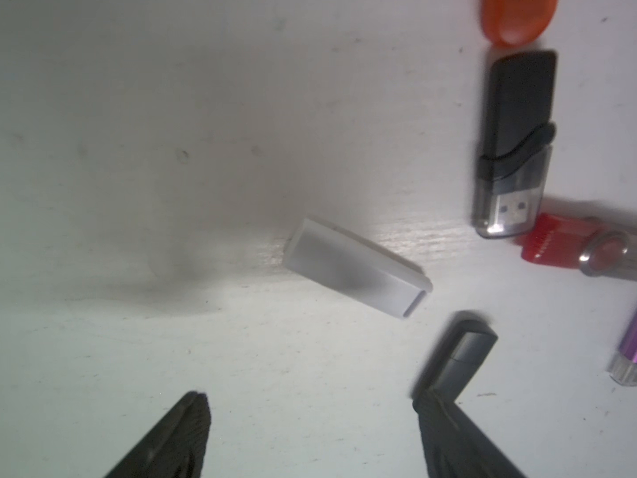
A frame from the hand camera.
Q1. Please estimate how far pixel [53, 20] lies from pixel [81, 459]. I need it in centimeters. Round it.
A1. 18

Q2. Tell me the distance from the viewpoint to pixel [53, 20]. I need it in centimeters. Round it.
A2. 8

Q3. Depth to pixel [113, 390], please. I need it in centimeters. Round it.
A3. 13

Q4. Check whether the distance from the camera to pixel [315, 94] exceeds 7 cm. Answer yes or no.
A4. yes

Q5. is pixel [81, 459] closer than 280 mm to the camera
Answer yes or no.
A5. yes

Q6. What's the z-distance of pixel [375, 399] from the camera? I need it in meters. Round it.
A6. 0.15

